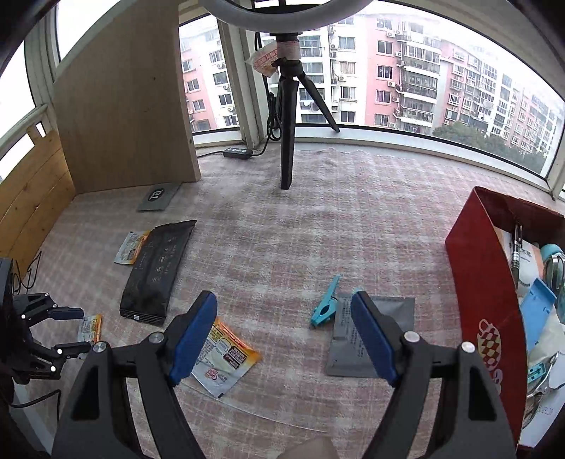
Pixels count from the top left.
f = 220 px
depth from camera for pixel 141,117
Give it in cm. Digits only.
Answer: 29.1
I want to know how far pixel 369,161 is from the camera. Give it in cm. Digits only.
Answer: 34.3
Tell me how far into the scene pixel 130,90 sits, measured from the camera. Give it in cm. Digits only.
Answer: 25.7
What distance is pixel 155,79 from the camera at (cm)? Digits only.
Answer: 24.4
